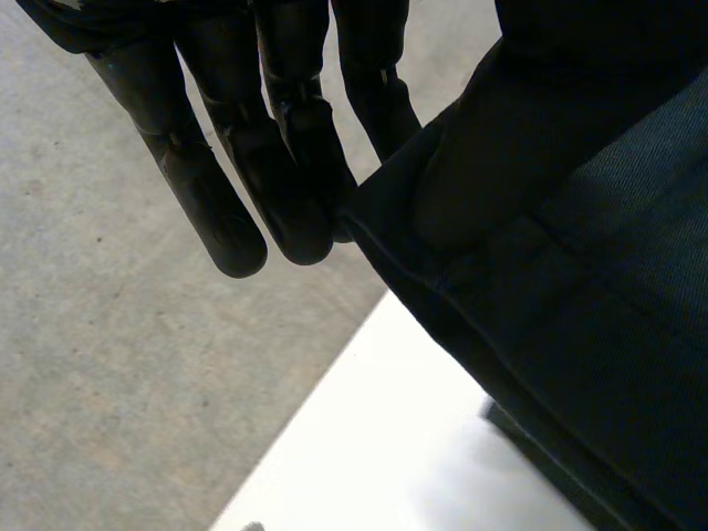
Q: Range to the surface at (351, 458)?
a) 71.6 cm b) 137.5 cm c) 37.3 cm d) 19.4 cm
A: c
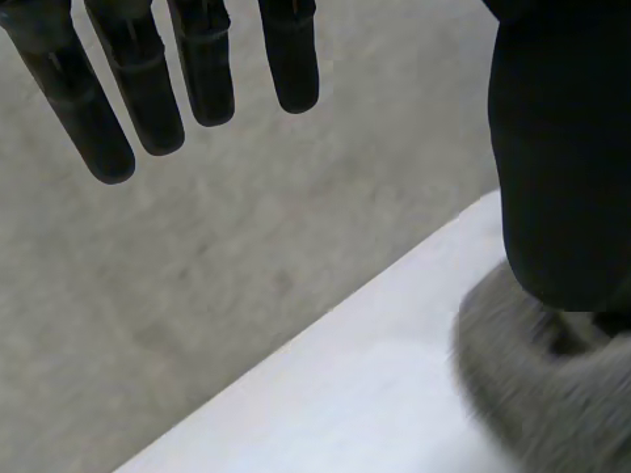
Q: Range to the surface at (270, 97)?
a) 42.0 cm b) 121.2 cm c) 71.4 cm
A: c
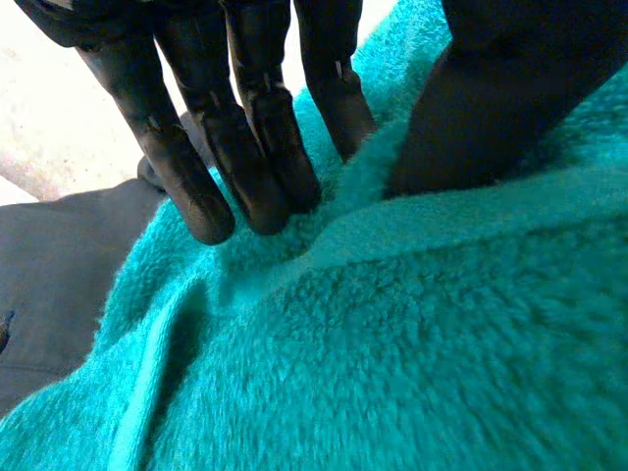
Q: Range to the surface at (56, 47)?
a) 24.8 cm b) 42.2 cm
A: b
